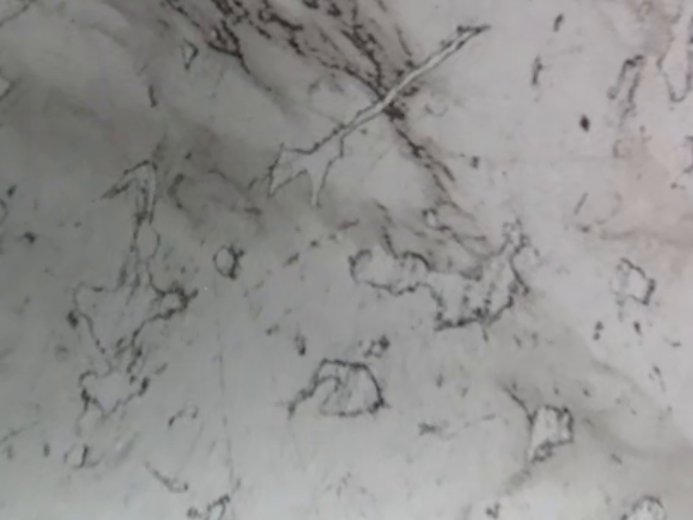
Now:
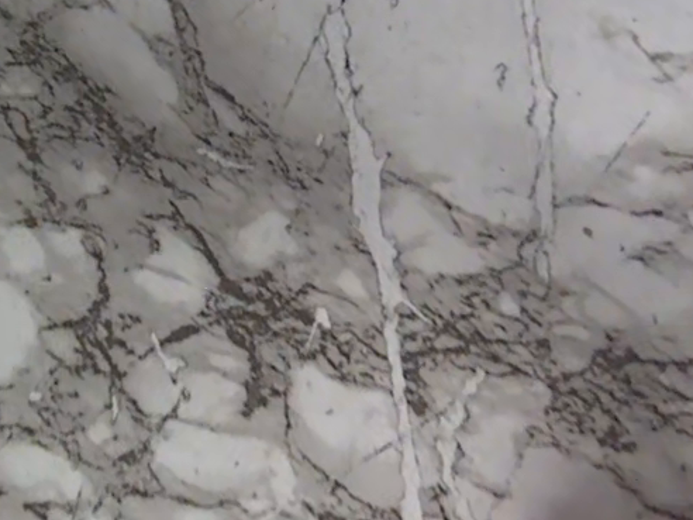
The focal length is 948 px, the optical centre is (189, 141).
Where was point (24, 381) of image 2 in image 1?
out of view
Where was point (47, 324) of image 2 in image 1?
out of view
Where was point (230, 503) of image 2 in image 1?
out of view
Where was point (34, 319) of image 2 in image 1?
out of view
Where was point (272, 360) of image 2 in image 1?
out of view
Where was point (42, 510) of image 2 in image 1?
out of view
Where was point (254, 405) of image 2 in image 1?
out of view
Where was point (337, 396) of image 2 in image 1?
out of view
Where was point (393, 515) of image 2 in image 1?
out of view
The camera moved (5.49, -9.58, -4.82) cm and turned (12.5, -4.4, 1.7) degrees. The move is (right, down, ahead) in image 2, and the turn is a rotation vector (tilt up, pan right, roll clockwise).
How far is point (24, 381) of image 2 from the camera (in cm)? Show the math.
Same point in image 1: out of view, so can't triangulate
Depth ≈ 21.2 cm
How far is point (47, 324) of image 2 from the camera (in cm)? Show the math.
Same point in image 1: out of view, so can't triangulate
Depth ≈ 21.6 cm
